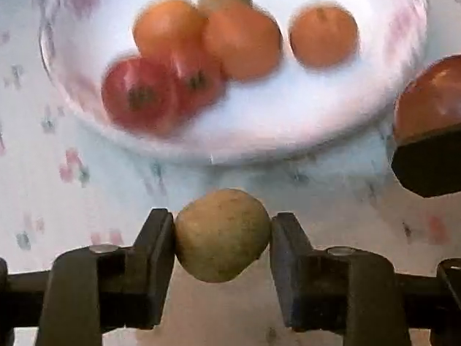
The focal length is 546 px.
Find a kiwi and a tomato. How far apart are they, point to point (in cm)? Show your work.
Kiwi: pixel (221, 234), depth ~ 14.1 cm
Tomato: pixel (454, 93), depth ~ 14.6 cm
Gap across the image ~ 7.6 cm
Depth gap = 14.6 - 14.1 = 0.5 cm
Total distance = sqrt(gap across the image**2 + depth gap**2) = sqrt(7.6**2 + 0.5**2) = 7.6 cm
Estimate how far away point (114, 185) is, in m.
0.227
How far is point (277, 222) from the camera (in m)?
0.139
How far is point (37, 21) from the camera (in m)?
0.304
